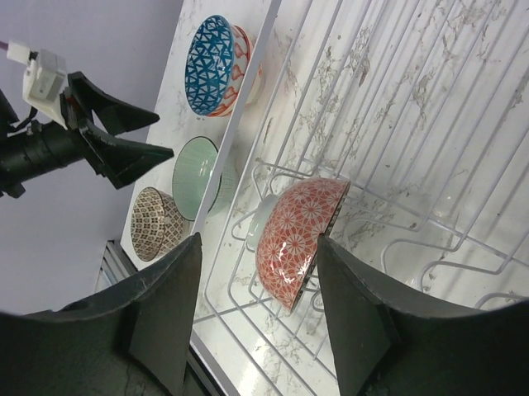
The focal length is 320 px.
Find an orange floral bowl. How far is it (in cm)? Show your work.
Pixel: (306, 210)
Edges: (268, 291), (319, 178)
Apparent span = √((319 - 268)² + (291 - 178)²) = 124 px
Actual span ≈ 9.2 cm
Distance from the camera = focal length · actual span / apparent span = 320 · 9.2 / 124 = 23.7 cm
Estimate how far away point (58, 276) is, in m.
0.740
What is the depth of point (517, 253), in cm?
22.9
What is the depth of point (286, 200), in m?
0.236
